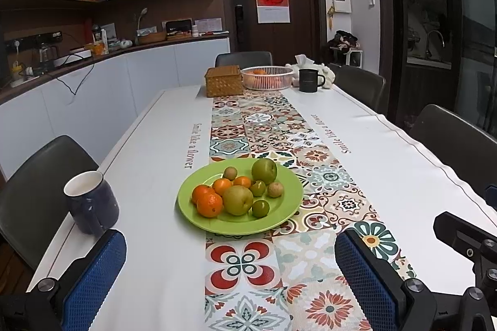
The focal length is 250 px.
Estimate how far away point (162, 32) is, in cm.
200.8
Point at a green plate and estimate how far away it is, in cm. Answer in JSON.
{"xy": [285, 206], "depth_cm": 41.2}
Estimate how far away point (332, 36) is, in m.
2.21
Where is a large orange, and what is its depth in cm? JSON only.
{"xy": [209, 204], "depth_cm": 38.7}
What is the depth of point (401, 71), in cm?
170.8
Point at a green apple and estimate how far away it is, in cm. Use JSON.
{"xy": [236, 198], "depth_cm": 39.4}
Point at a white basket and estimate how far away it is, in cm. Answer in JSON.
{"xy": [278, 77], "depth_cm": 109.1}
